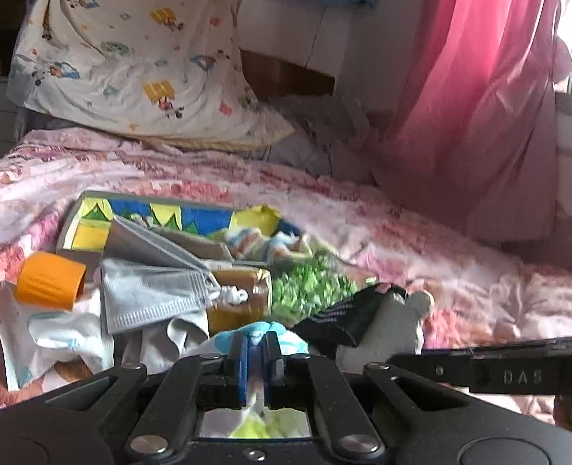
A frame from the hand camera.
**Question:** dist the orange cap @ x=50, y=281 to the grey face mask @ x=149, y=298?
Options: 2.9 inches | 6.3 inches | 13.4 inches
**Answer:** 2.9 inches

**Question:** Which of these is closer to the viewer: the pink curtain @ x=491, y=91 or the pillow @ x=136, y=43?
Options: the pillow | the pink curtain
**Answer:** the pink curtain

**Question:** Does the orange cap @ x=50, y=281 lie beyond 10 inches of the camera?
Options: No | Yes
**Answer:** No

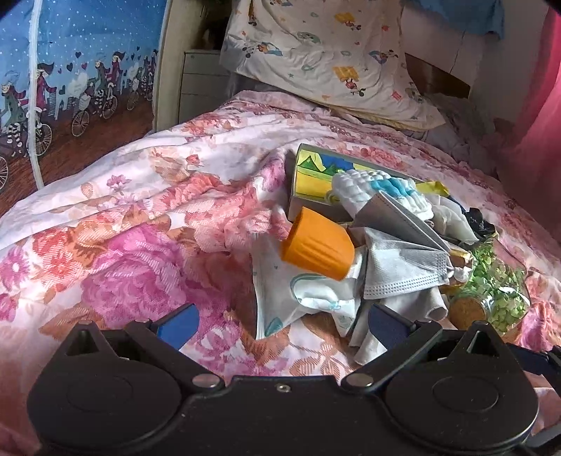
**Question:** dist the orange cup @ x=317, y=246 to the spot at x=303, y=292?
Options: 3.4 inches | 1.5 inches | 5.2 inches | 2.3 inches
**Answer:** 1.5 inches

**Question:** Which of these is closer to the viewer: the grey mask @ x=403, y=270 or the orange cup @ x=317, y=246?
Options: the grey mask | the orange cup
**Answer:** the orange cup

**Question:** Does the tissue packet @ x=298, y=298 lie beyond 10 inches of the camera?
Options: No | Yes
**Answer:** No

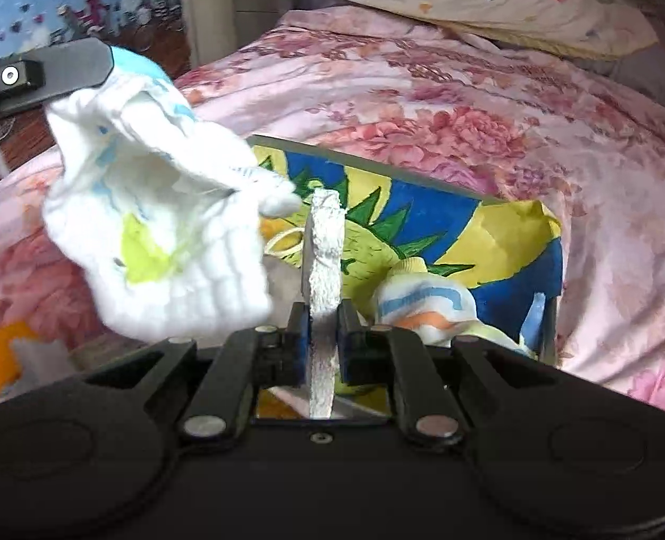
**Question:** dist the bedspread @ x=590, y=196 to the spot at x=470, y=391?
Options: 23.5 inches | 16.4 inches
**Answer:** 16.4 inches

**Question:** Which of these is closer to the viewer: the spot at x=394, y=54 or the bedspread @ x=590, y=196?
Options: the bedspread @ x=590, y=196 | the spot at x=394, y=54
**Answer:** the bedspread @ x=590, y=196

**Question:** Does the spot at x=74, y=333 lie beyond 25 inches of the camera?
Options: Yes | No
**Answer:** No

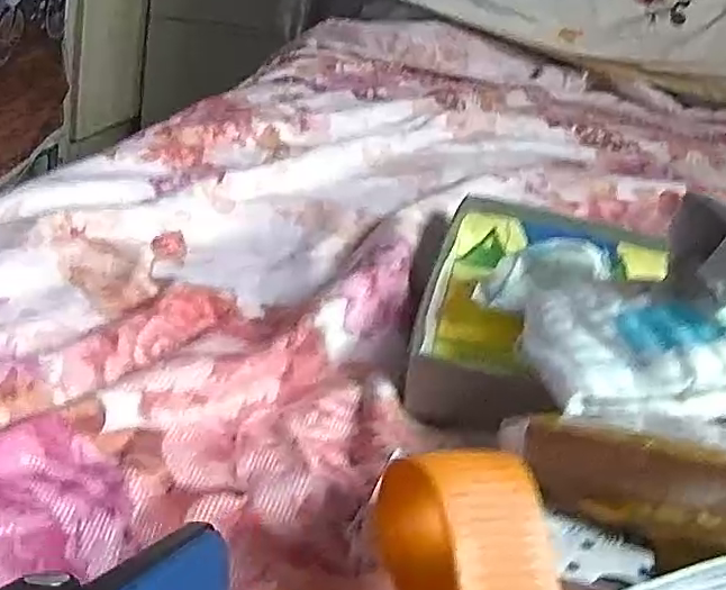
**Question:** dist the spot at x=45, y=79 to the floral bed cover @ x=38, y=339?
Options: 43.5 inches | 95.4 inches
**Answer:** 43.5 inches

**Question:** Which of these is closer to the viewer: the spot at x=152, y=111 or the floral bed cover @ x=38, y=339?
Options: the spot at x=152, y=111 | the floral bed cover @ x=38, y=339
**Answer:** the floral bed cover @ x=38, y=339

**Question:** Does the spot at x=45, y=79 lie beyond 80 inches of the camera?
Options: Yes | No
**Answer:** No

